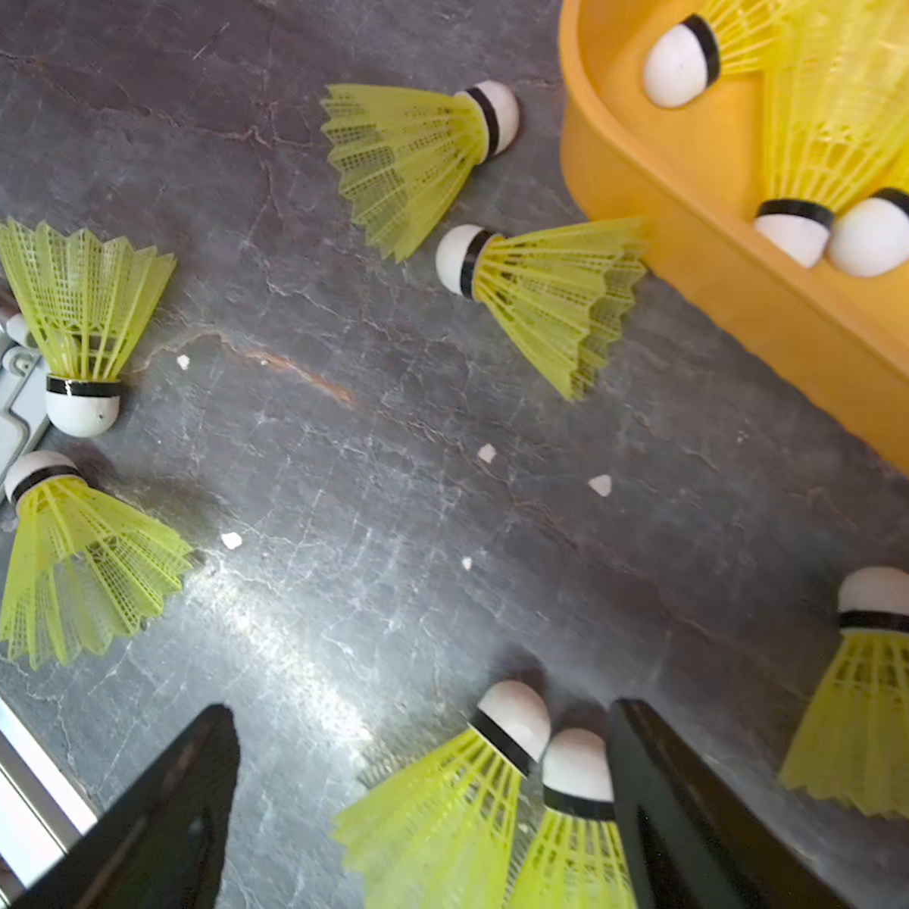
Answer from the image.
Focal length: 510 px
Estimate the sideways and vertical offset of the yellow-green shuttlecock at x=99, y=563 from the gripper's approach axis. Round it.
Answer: Go 14 centimeters to the left and 5 centimeters down.
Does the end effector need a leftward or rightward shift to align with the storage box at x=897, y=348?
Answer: The storage box at x=897, y=348? right.
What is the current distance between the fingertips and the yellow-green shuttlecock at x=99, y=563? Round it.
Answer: roughly 18 centimeters
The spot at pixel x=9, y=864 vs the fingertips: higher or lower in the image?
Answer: The spot at pixel x=9, y=864 is lower in the image.
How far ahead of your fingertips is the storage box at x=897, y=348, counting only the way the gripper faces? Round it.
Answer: 8 centimeters or so.
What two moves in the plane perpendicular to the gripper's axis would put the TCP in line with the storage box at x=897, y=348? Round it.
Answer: The sideways and vertical offset from the gripper's axis to the storage box at x=897, y=348 is 14 centimeters to the right and 5 centimeters up.
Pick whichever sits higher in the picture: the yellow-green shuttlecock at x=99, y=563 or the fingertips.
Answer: The yellow-green shuttlecock at x=99, y=563 is higher in the picture.
